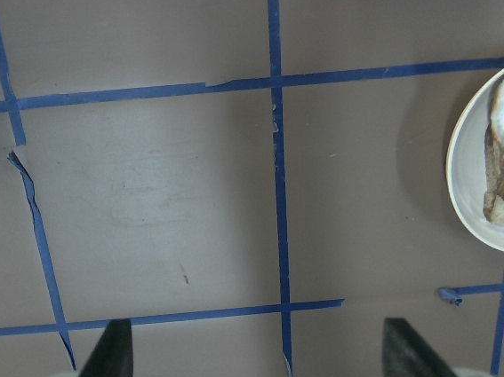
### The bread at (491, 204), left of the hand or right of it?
right

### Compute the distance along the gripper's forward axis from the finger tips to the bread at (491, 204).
23.8 cm

